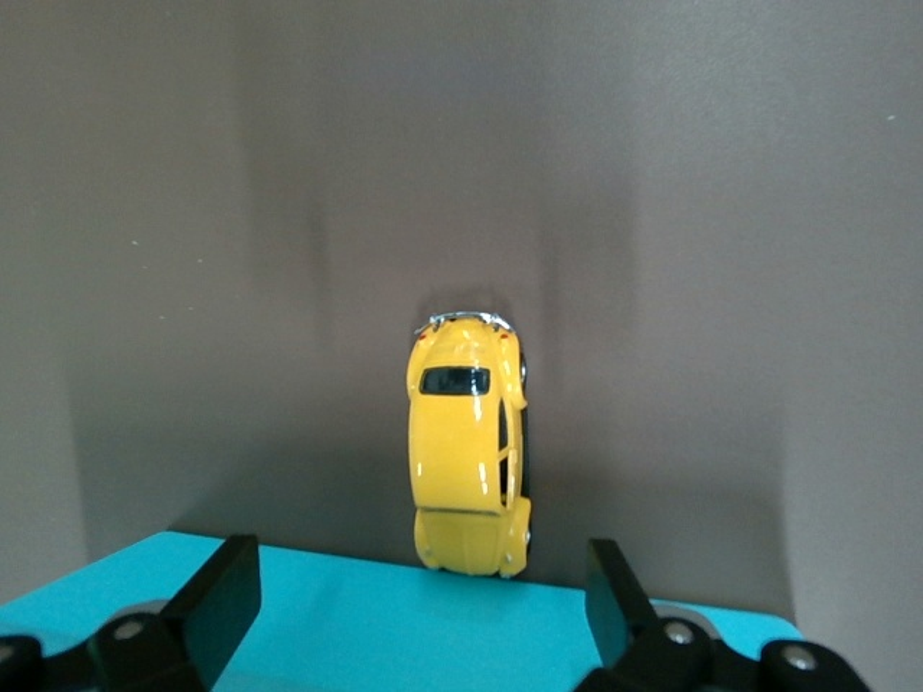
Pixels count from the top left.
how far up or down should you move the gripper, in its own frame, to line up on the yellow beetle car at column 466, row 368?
up: 47 mm

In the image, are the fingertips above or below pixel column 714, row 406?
below

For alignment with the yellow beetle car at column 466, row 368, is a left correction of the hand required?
no

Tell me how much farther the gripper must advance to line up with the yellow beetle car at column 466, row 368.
48 mm

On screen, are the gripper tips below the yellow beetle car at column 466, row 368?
yes

